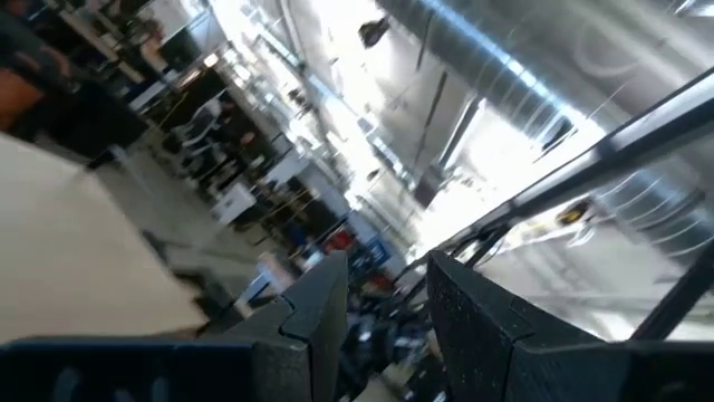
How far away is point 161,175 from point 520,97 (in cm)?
414.0

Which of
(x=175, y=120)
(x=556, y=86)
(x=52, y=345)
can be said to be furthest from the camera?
(x=175, y=120)

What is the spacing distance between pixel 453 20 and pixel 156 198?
3249 millimetres

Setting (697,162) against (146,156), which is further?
(146,156)

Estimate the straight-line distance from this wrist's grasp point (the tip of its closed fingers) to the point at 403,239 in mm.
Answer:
5629

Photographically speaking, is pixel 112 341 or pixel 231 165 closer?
pixel 112 341

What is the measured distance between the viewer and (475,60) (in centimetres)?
244.3

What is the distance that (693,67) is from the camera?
1.686 metres

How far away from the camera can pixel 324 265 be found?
0.092 meters

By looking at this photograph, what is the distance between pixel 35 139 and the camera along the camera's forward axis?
2585 mm

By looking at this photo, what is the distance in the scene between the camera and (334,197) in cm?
570.1

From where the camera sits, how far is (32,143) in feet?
8.261

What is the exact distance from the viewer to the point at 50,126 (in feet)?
9.074

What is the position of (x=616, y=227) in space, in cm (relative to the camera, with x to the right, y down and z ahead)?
(216.3, 19.3, 301.2)

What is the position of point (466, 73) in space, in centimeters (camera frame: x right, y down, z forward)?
(76.7, -93.4, 256.8)

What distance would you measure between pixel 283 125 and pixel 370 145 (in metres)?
1.368

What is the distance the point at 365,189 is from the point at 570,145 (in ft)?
11.850

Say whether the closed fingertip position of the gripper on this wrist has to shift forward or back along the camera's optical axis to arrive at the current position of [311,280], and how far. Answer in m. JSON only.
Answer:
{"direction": "back", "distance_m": 0.028}

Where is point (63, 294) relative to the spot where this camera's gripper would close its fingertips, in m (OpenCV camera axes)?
(-0.178, 0.032, 0.093)

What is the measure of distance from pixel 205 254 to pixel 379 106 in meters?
2.899

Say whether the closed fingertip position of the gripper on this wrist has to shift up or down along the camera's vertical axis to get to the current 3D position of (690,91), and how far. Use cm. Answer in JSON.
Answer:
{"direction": "up", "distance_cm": 40.2}

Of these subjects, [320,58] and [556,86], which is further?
[320,58]

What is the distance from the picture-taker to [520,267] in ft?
15.374

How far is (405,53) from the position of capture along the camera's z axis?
3703 millimetres

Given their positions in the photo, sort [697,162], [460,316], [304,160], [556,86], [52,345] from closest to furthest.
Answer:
[52,345]
[460,316]
[697,162]
[556,86]
[304,160]

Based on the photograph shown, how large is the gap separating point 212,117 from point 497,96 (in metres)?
4.048

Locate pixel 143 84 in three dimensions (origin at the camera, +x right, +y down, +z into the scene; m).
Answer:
(-2.127, -1.181, 3.530)
